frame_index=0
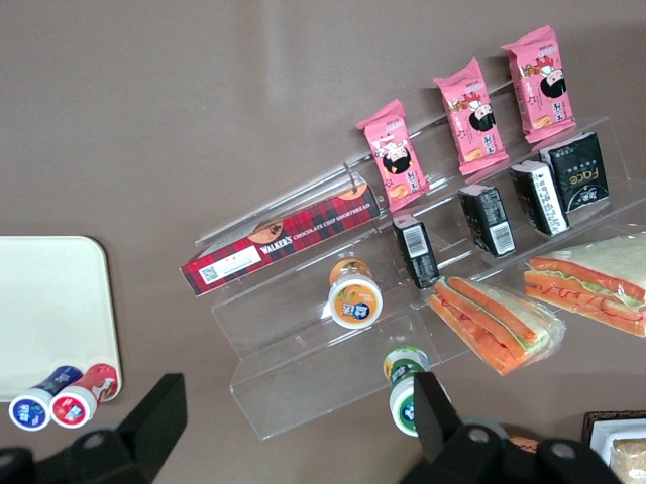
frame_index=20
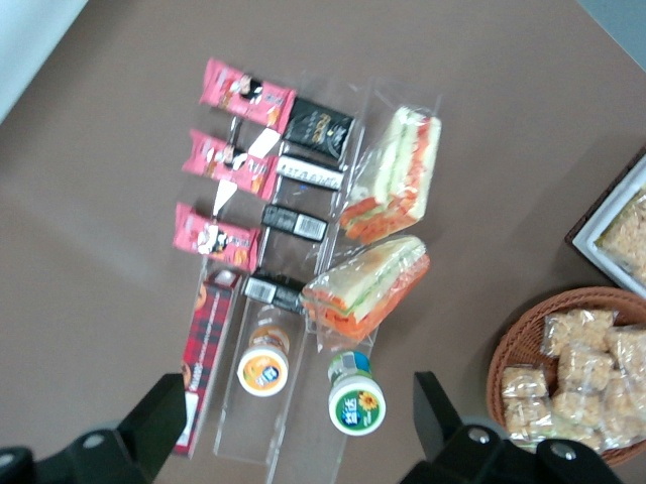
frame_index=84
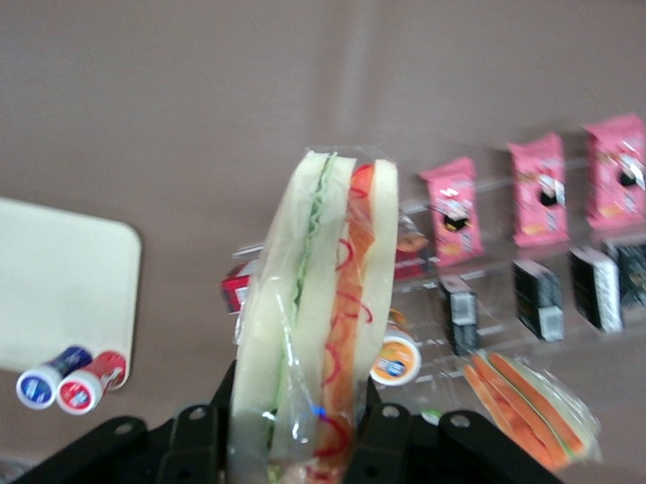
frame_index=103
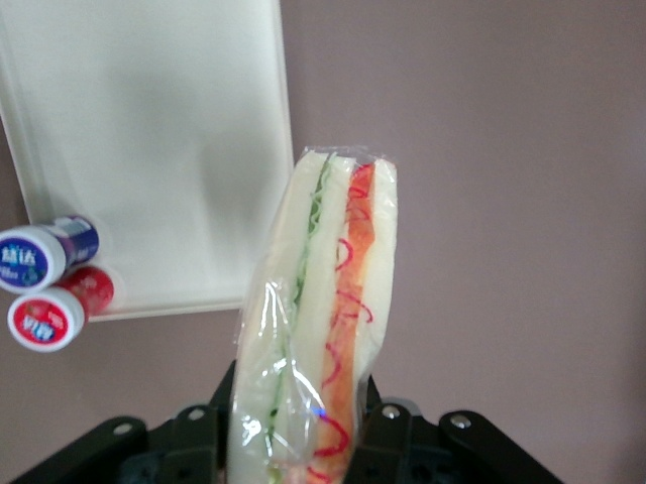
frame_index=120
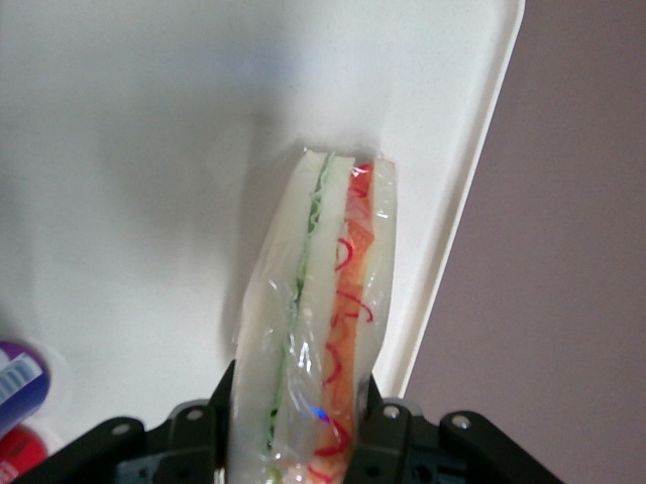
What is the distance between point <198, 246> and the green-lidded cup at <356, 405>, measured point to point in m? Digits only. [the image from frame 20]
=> 0.285
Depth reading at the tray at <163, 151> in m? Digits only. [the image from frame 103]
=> 0.387
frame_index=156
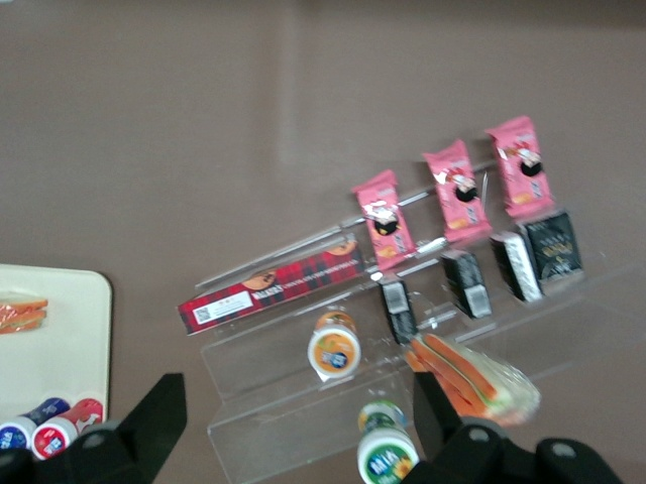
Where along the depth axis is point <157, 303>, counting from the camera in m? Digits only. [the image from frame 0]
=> 0.581
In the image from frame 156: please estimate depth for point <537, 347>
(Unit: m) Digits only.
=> 0.572
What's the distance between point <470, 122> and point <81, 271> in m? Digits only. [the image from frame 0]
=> 0.576
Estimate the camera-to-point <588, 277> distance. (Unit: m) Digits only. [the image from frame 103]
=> 0.458
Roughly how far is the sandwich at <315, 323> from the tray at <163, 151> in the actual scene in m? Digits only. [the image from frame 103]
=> 0.313
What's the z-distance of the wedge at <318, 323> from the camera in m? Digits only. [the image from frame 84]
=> 0.131
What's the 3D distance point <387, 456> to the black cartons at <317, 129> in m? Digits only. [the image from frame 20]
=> 0.532
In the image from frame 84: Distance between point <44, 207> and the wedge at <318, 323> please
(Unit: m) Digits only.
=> 0.598
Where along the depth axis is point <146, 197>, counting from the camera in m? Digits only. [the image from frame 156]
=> 0.594
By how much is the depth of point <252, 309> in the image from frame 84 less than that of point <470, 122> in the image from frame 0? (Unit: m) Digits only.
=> 0.324
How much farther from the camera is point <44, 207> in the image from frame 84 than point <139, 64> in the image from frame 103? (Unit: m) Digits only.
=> 0.195
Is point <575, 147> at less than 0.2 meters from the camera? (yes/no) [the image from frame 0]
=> no
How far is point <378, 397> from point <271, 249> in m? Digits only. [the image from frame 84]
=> 0.065
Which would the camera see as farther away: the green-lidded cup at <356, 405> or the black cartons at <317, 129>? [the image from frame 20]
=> black cartons
